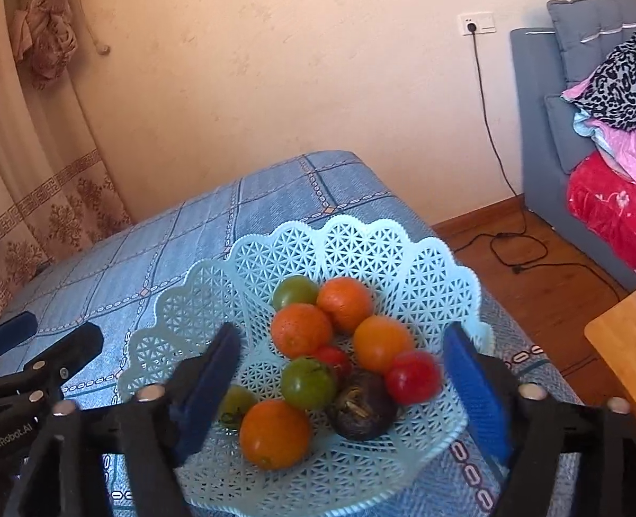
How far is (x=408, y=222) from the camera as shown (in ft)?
1.038

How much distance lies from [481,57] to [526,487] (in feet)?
4.646

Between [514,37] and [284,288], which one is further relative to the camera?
[514,37]

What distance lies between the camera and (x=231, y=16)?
85.1cm

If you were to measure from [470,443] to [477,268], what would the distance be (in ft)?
4.009

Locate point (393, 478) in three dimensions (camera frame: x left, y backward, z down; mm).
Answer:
(-27, -102, 85)

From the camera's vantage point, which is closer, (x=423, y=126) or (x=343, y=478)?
(x=343, y=478)

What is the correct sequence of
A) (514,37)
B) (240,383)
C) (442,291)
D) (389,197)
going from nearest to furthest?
1. (442,291)
2. (240,383)
3. (389,197)
4. (514,37)

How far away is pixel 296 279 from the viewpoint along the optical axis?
232 mm

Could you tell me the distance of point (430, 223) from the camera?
1393 millimetres

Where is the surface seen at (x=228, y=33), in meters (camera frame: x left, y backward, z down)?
(0.319, -0.883, -0.755)

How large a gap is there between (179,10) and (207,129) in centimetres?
47.0

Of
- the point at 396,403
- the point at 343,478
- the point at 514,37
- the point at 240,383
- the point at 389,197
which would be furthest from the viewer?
the point at 514,37

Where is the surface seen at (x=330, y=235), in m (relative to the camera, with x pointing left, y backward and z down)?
(-0.010, -0.255, -0.018)

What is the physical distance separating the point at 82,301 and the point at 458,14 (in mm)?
1428

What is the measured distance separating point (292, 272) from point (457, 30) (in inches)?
48.71

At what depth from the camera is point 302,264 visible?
26.2 cm

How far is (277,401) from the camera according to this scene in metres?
0.161

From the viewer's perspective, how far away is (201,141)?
1078 millimetres

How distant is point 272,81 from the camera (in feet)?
3.286

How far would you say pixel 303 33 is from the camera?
919 millimetres

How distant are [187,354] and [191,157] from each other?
1.065m

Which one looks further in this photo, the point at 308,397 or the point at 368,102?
the point at 368,102
